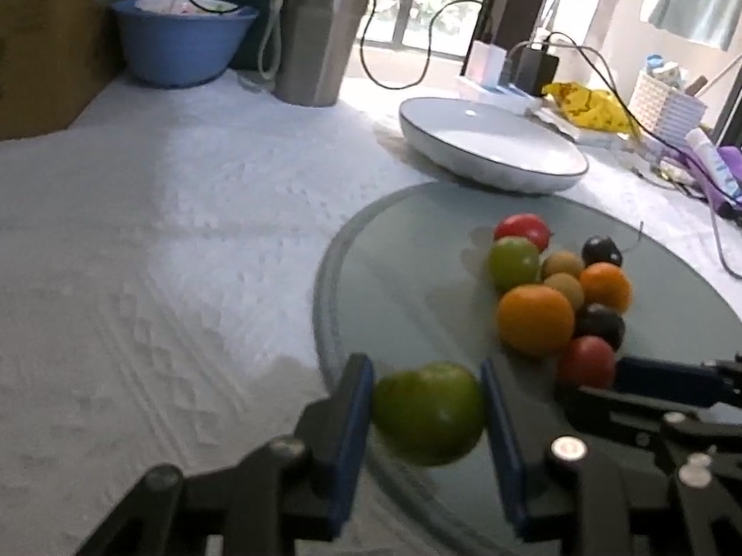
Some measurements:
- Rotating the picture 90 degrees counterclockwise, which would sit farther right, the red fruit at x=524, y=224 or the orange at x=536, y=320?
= the orange
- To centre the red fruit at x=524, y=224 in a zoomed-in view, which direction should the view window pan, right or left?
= right
